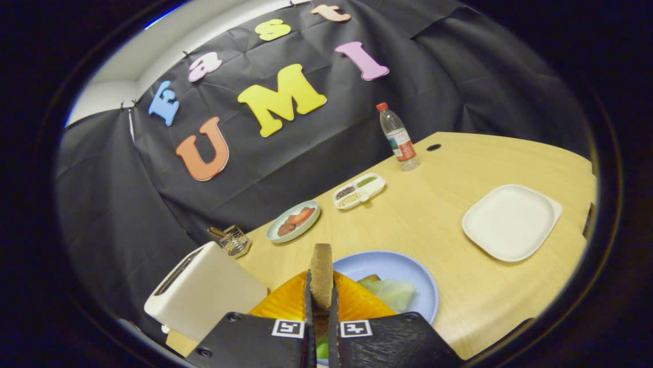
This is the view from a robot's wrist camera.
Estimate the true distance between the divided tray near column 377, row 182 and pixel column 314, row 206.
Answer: The actual distance between the divided tray near column 377, row 182 and pixel column 314, row 206 is close to 234 millimetres.
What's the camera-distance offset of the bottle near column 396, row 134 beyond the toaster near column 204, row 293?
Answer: Behind the toaster near column 204, row 293, at a greater camera distance, sits the bottle near column 396, row 134, by 323 millimetres.
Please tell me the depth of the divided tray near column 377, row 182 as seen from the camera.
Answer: Relative to the camera, the divided tray near column 377, row 182 sits at a depth of 559 millimetres.
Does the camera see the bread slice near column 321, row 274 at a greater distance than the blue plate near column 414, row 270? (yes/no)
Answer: no
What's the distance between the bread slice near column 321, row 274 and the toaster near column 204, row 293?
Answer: The vector from the bread slice near column 321, row 274 to the toaster near column 204, row 293 has a length of 185 millimetres.
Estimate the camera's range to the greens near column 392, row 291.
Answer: Relative to the camera, the greens near column 392, row 291 sits at a depth of 162 millimetres.
